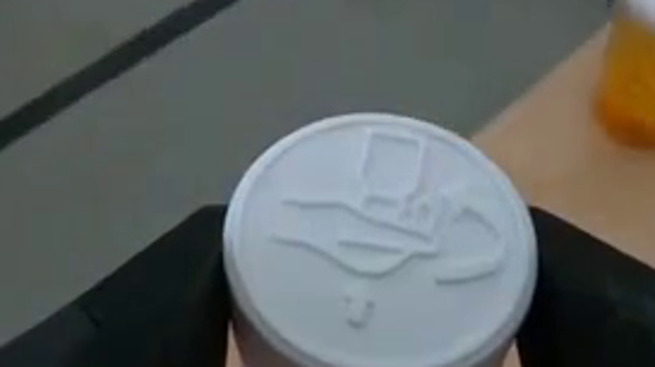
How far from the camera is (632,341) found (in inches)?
2.93

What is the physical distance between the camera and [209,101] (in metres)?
1.572

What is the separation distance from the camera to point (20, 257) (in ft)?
4.597

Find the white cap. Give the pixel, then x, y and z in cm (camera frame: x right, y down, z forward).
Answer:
[377,241], at (0.6, 0.7, 9.3)

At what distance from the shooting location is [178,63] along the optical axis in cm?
163.2

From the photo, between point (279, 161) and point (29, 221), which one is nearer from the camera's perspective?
point (279, 161)

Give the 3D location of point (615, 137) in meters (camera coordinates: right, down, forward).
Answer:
(0.106, -0.017, 0.290)

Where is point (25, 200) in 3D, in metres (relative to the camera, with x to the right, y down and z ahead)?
(-0.576, 0.031, 1.467)

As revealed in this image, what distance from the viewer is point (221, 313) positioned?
0.096 m

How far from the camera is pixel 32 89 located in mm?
1613

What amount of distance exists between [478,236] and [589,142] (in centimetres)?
21.3

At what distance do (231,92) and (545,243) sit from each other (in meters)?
1.519

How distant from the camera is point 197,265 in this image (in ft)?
0.283

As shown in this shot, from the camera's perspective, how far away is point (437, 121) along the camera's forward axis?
152.1 centimetres

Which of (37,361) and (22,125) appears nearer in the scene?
(37,361)

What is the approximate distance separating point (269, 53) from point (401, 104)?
0.308 m

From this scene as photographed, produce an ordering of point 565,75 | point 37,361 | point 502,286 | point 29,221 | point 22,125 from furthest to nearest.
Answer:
1. point 22,125
2. point 29,221
3. point 565,75
4. point 502,286
5. point 37,361

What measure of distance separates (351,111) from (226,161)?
0.873ft

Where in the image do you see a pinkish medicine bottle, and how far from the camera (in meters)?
(377, 325), 0.090 meters
